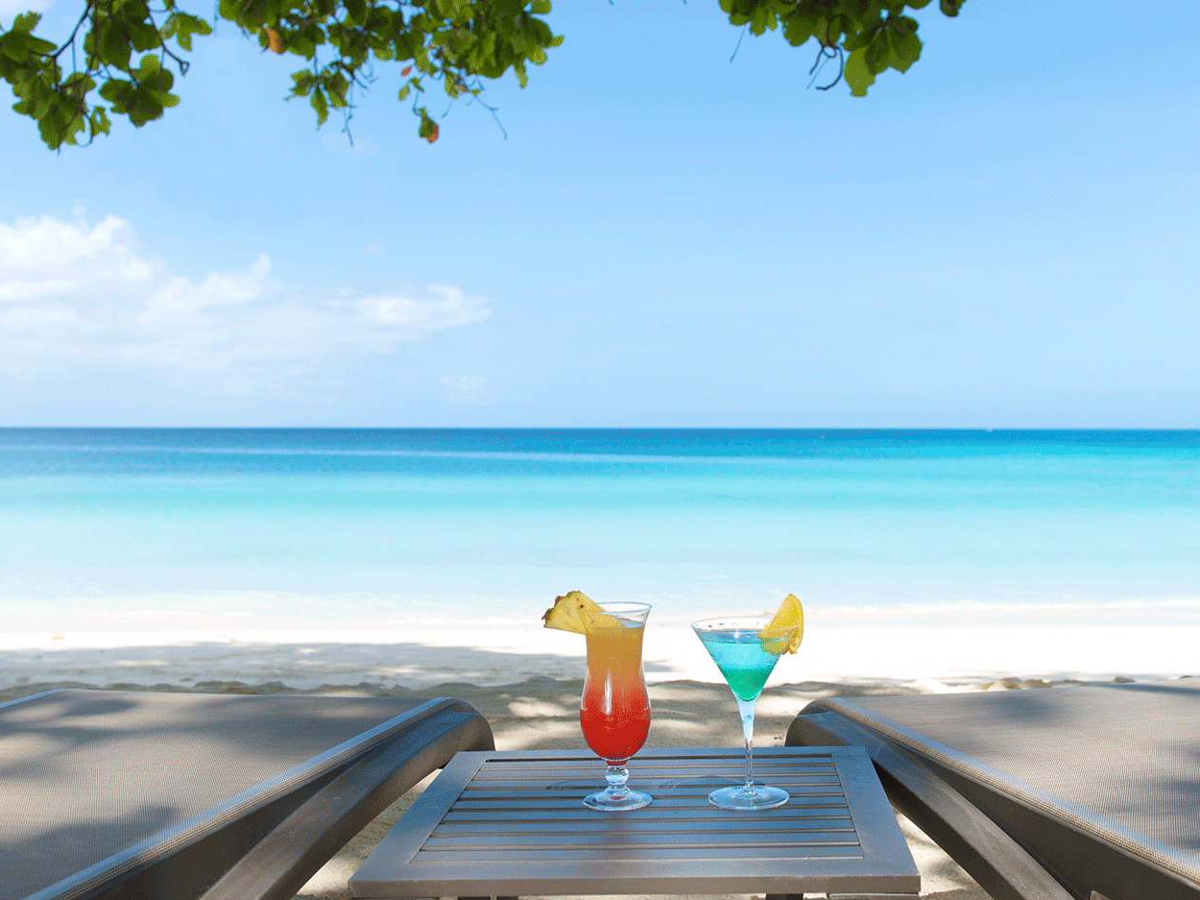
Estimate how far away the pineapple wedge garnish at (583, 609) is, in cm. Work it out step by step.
Endpoints: (545, 612), (625, 626)
Physical size: about 9.9 cm
Apparent size = sqrt((625 - 545)^2 + (626 - 612)^2) = 81 px
Focal length: about 950 px
Depth = focal length * physical size / apparent size = 950 * 9.9 / 81 = 116.1 cm
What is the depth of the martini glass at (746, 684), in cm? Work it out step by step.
Endpoints: (734, 617), (752, 810)
Physical size: about 24.4 cm
Apparent size = sqrt((752 - 734)^2 + (810 - 617)^2) = 194 px
Depth = focal length * physical size / apparent size = 950 * 24.4 / 194 = 119.5 cm
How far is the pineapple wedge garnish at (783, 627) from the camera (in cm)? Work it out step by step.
Endpoints: (790, 594), (790, 653)
Physical size: about 7.4 cm
Apparent size = 653 - 594 = 59 px
Depth = focal length * physical size / apparent size = 950 * 7.4 / 59 = 119.2 cm
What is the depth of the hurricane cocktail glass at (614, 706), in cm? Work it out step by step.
Endpoints: (614, 602), (616, 810)
Physical size: about 26.9 cm
Apparent size = sqrt((616 - 614)^2 + (810 - 602)^2) = 208 px
Depth = focal length * physical size / apparent size = 950 * 26.9 / 208 = 122.9 cm
